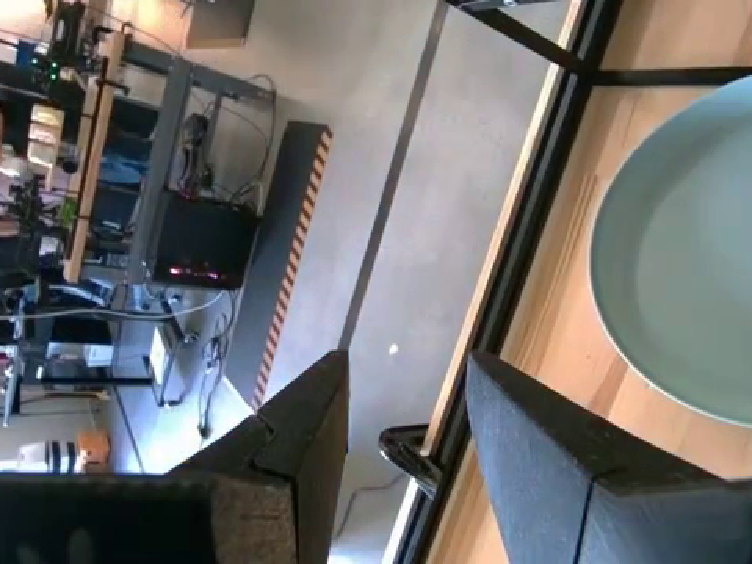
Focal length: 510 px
Say whether the pale blue-green plate at (x=741, y=267) is left of the gripper. Write 1 for yes and 0 for no.
0

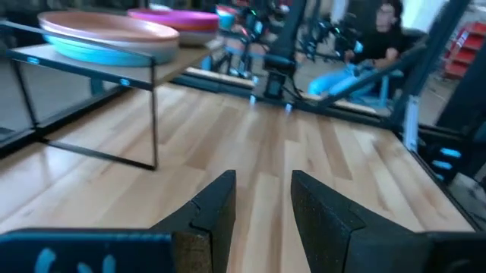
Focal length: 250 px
Say whether the pale blue-green plate at (x=90, y=51) is left of the gripper. Write 1 for yes and 0 for no.
1

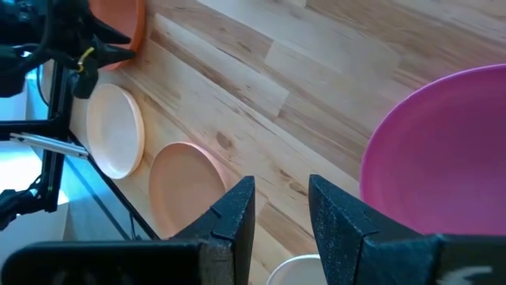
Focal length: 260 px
Say whether the magenta plate at (x=443, y=150) is left of the gripper. Write 1 for yes and 0 for no.
0

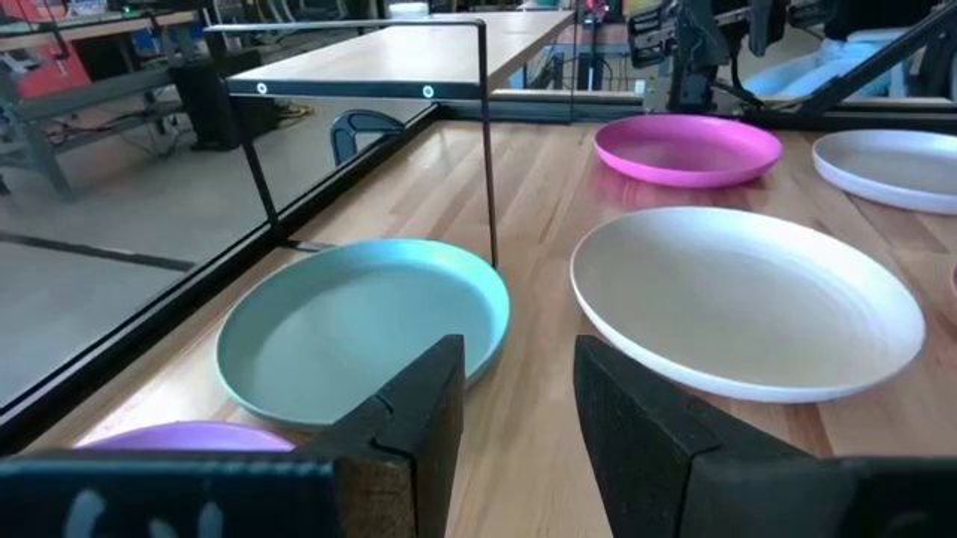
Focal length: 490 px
Say whether the pale blue-green plate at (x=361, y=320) is left of the gripper. Write 1 for yes and 0 for no.
1

